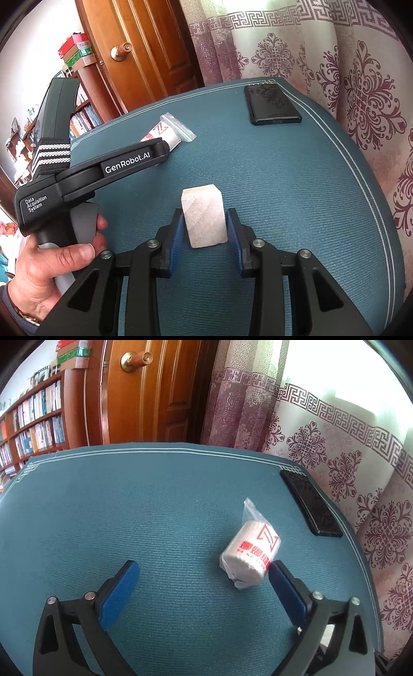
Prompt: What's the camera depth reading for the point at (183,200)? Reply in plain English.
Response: Somewhere near 11.5cm.

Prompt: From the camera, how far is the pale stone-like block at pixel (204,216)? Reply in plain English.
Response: Maybe 11.4cm.

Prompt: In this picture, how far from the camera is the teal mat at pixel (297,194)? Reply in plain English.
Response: 12.5cm.

